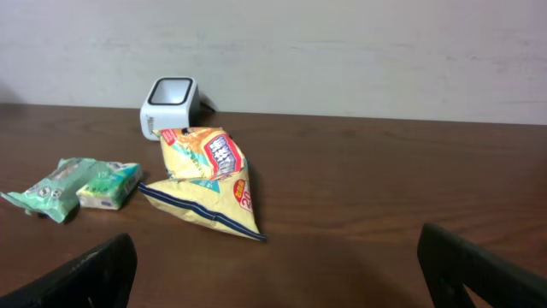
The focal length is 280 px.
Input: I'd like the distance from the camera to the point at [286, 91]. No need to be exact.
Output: 584mm
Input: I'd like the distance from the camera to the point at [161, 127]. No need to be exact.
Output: 489mm
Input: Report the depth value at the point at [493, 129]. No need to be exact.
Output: 545mm
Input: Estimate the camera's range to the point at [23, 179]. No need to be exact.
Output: 408mm
